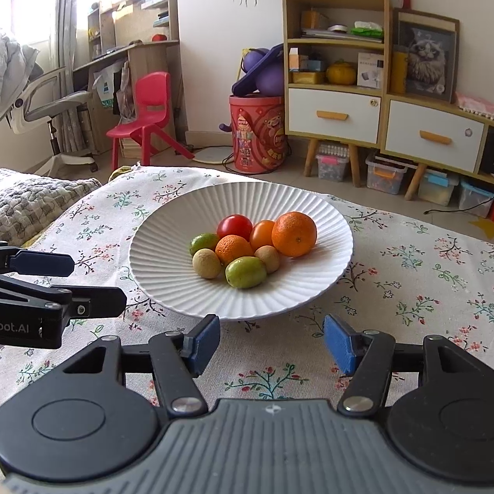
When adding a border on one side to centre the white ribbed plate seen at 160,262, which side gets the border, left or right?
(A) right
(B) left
(B) left
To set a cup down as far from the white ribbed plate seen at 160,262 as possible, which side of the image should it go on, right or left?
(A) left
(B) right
(B) right
